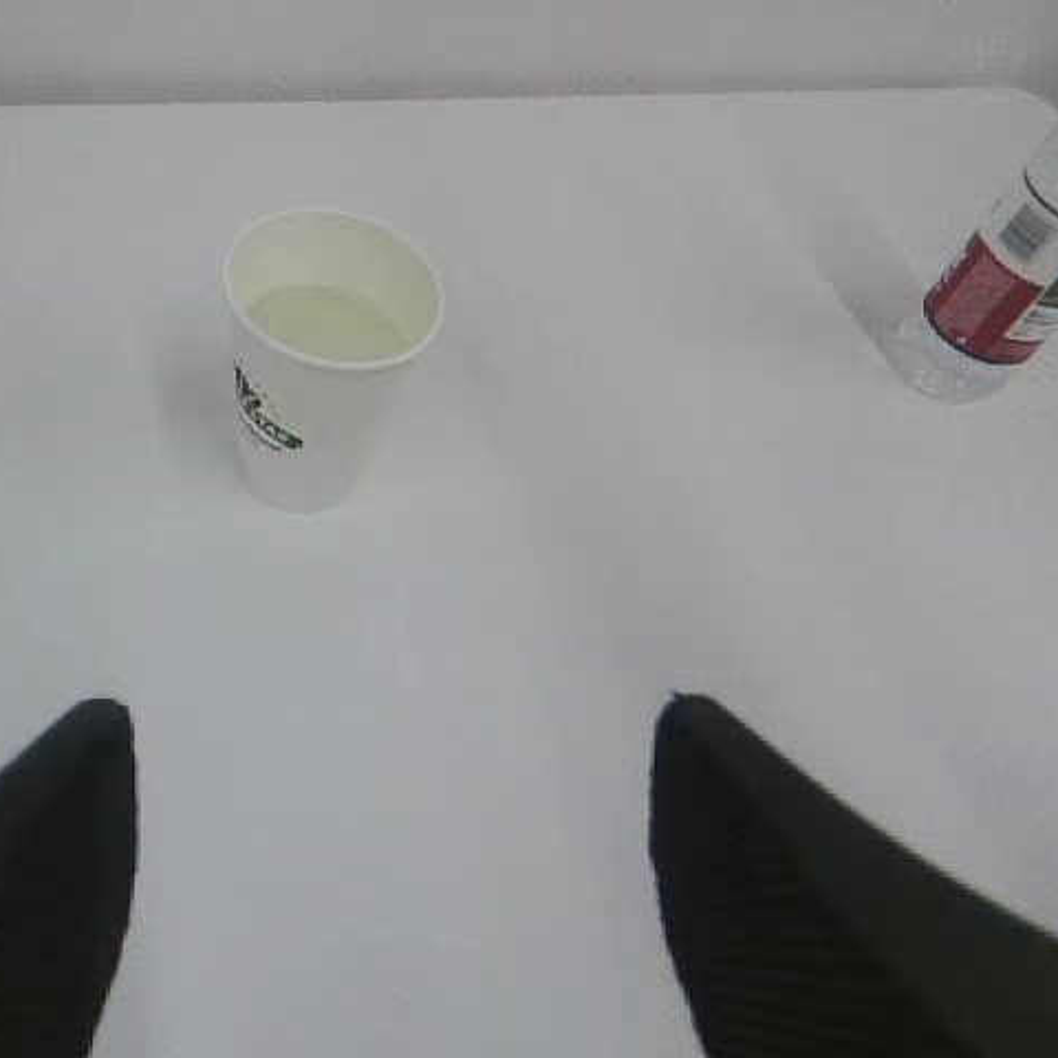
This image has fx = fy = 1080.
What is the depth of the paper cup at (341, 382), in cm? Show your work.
True size ≈ 12.0 cm
Edges: (327, 210), (350, 489)
Size in pixels = √((350 - 327)² + (489 - 210)²) = 280 px
Depth = focal length × true size / size in pixels = 1080 × 12.0 / 280 = 46.3 cm
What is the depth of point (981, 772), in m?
0.468
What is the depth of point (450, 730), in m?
0.437
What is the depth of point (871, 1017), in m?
0.074
